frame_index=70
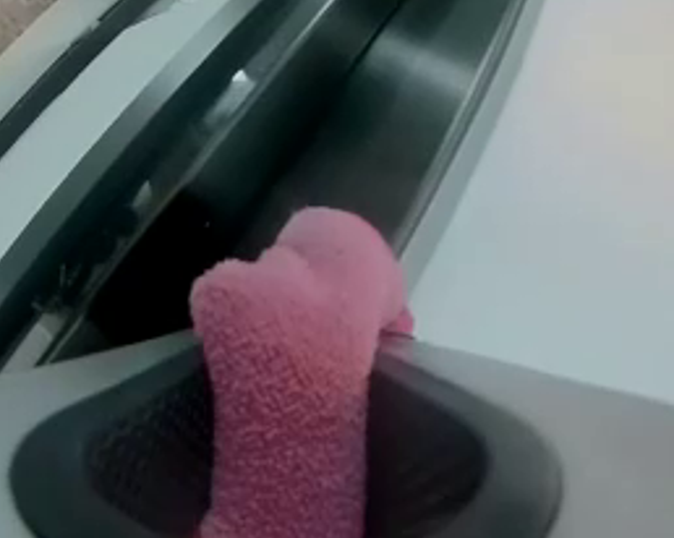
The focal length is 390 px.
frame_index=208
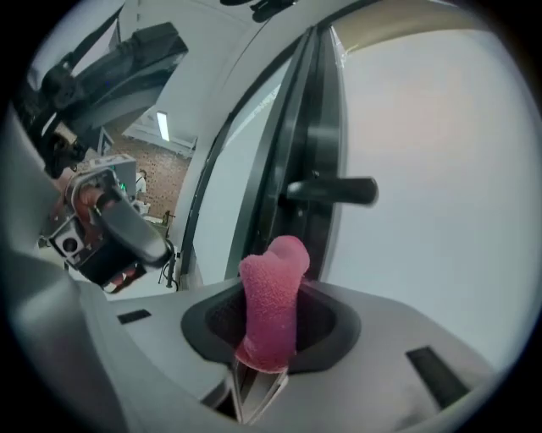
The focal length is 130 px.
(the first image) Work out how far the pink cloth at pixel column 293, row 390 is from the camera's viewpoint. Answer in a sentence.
That's 8.6 centimetres.
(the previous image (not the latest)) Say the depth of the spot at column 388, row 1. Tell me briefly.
18.2 centimetres from the camera.
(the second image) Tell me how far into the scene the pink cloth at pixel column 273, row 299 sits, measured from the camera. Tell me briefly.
Close to 7.8 centimetres.
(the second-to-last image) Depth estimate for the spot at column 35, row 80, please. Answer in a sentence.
It's roughly 178.8 centimetres from the lens.
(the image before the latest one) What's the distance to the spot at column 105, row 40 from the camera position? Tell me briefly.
Around 132.6 centimetres.
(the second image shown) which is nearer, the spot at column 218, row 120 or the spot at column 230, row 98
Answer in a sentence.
It looks like the spot at column 230, row 98 is nearer.
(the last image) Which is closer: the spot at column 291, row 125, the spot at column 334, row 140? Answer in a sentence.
That would be the spot at column 334, row 140.
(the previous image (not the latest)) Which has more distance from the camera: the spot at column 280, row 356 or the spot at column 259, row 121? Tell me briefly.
The spot at column 259, row 121.
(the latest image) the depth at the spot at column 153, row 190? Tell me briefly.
About 265.3 centimetres.
